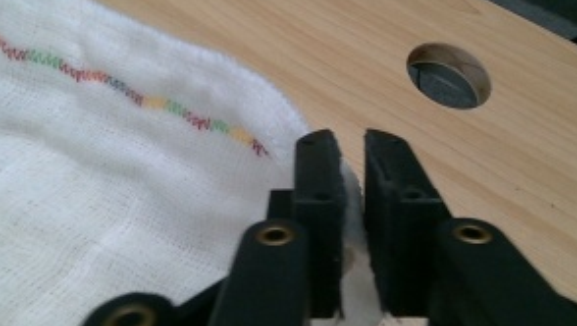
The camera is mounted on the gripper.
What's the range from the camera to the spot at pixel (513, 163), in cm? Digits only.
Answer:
20.6
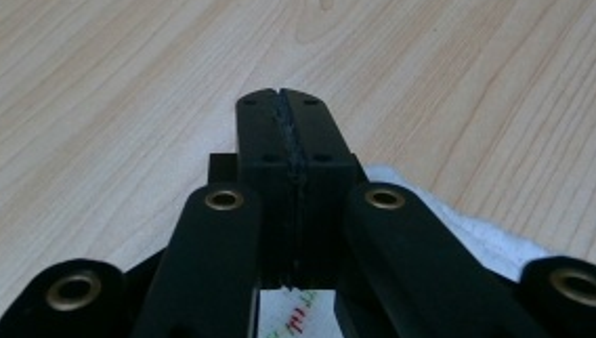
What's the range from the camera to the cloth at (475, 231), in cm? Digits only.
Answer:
14.3
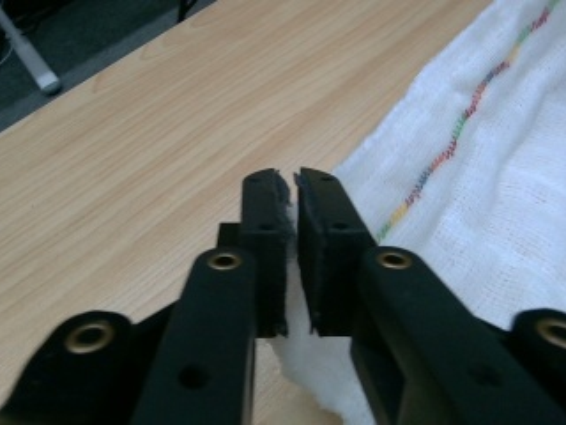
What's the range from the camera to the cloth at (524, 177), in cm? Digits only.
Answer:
17.9
